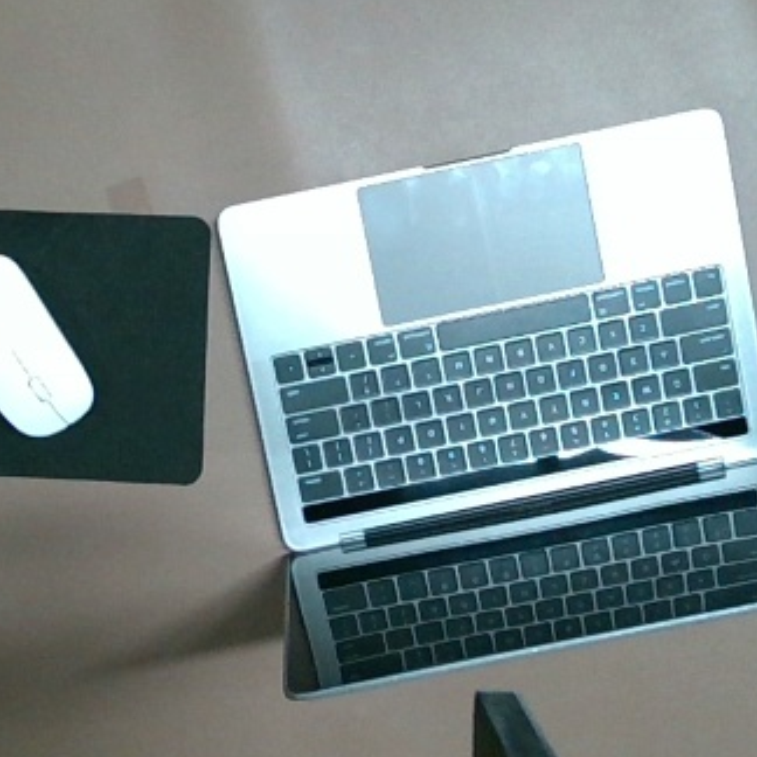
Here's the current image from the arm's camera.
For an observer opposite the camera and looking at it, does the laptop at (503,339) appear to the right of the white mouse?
no
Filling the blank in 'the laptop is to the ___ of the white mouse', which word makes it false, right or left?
left
